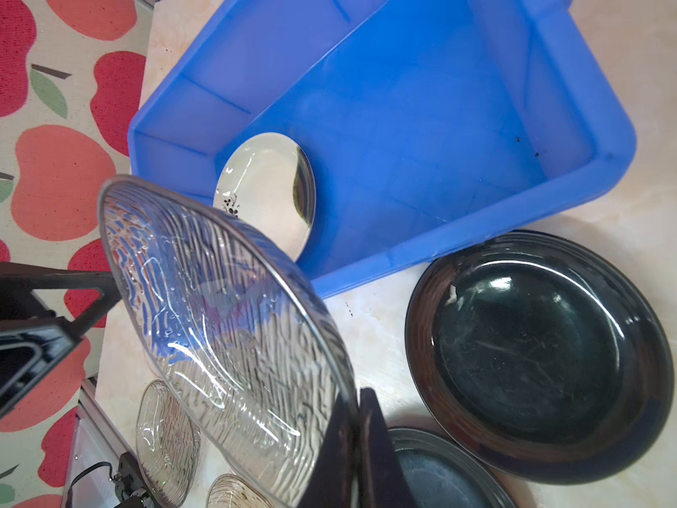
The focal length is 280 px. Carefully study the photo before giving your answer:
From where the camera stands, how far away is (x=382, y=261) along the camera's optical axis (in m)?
0.153

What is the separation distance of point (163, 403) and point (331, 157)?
16.99 inches

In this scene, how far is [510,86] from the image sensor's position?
0.191 meters

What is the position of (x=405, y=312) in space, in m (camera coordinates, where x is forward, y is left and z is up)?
(0.246, -0.059, -0.047)

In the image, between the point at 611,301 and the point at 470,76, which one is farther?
the point at 470,76

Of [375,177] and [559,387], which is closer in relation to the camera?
[559,387]

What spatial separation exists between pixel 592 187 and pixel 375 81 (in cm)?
20.7

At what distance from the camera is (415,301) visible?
222mm

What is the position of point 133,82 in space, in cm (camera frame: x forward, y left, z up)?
(57.3, 40.2, 31.8)

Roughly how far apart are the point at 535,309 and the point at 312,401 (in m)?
0.163

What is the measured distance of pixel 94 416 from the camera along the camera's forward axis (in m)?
0.593

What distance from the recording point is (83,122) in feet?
1.743

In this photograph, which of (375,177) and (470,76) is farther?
(375,177)

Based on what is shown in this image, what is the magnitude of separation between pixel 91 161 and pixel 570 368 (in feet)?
2.467

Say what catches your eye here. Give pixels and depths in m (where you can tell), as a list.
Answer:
- blue plastic bin (427, 131): 0.229 m
- clear textured glass plate (226, 316)

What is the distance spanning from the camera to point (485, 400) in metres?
0.205

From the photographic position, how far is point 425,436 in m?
0.220

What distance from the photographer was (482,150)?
206 millimetres
